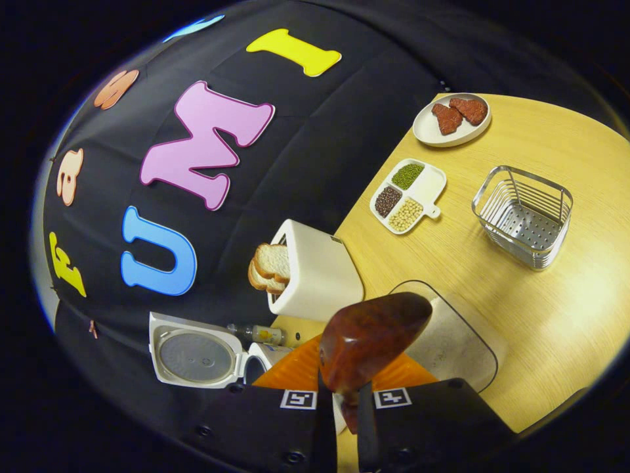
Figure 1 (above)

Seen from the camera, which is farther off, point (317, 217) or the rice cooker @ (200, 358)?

Depth comparison of point (317, 217) and the rice cooker @ (200, 358): the farther is point (317, 217).

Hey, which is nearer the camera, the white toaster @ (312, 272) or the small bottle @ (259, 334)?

Looking at the white toaster @ (312, 272) and the small bottle @ (259, 334), the camera sits closer to the white toaster.

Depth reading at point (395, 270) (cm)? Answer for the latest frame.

The distance between the camera and point (395, 270) comes out to 35.0cm.

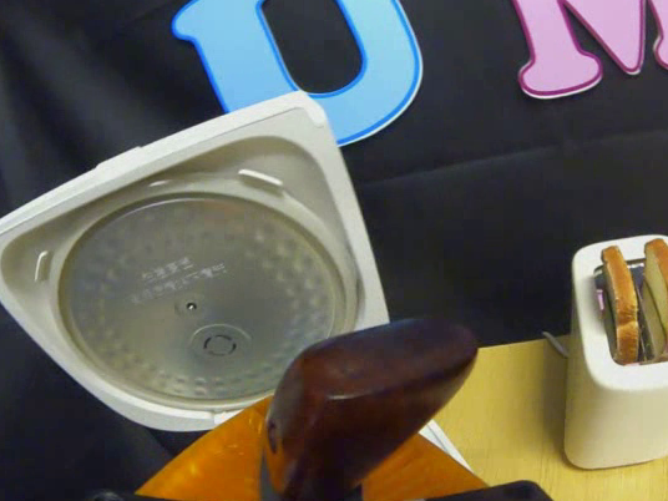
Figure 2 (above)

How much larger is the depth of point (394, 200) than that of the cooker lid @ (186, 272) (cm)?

From the viewpoint, point (394, 200) is farther than the cooker lid @ (186, 272) by approximately 28.8cm.

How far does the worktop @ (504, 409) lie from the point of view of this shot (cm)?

The z-distance from the camera to the worktop @ (504, 409) is 39.7cm.

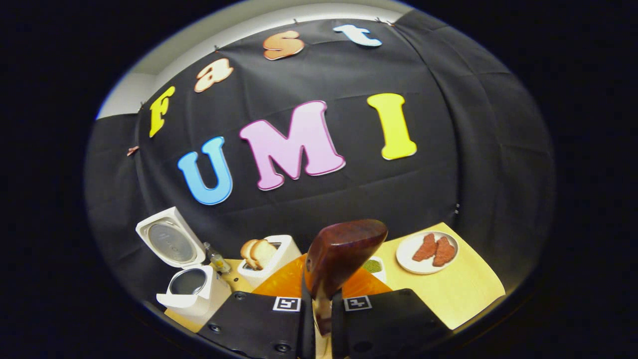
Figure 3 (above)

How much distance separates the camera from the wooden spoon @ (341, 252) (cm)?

The camera depth at the wooden spoon @ (341, 252) is 6.0cm.

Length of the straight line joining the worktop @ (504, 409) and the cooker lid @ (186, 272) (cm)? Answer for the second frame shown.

distance from the worktop @ (504, 409) to the cooker lid @ (186, 272) is roughly 38.3cm

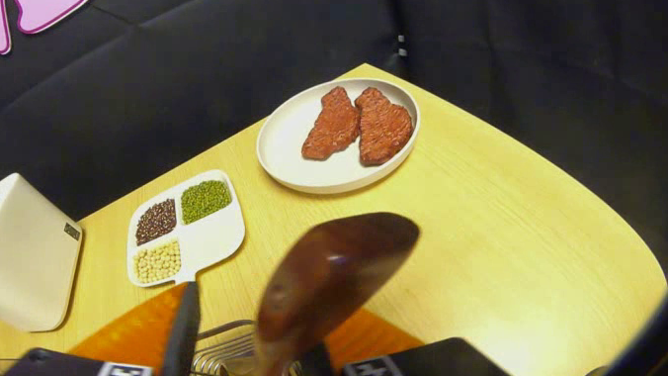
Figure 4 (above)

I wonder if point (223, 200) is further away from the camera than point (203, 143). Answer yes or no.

no

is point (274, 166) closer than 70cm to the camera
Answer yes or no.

yes

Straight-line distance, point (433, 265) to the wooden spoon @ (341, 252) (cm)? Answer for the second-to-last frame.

The distance of point (433, 265) from the wooden spoon @ (341, 252) is about 45.2cm.

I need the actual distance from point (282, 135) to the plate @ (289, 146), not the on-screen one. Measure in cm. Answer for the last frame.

Between point (282, 135) and the plate @ (289, 146), the distance is 2.9cm.

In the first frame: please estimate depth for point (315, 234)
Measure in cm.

The distance between the lens and point (315, 234) is 46.9cm.

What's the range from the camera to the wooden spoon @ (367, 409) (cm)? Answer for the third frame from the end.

In camera coordinates, the wooden spoon @ (367, 409) has a depth of 6.2cm.

